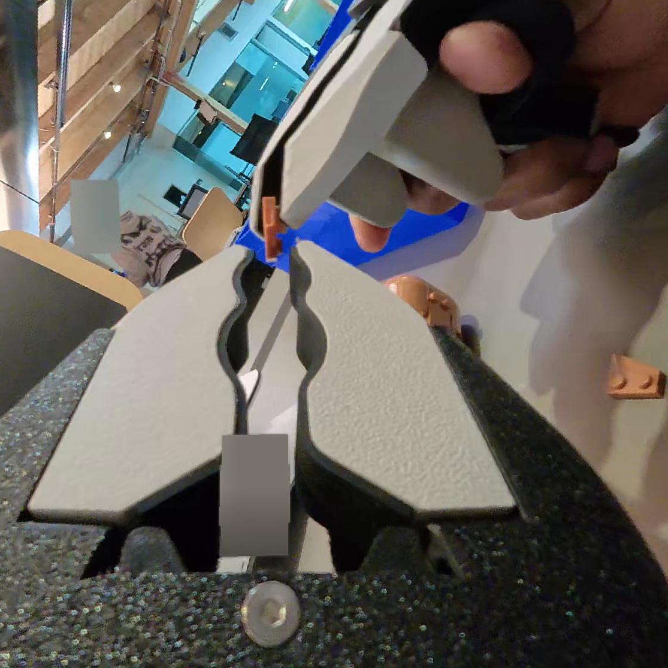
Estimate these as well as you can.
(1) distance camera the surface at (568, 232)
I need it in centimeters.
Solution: 24.1 cm, roughly.
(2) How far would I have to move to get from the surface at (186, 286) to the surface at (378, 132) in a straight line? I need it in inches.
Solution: About 2.6 in apart.
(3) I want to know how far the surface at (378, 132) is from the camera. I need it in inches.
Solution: It's 4.9 in away.
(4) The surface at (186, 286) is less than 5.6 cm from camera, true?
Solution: no
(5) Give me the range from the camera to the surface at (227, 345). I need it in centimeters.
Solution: I'd estimate 9.1 cm.
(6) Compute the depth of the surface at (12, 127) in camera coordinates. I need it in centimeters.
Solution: 346.5 cm, roughly.
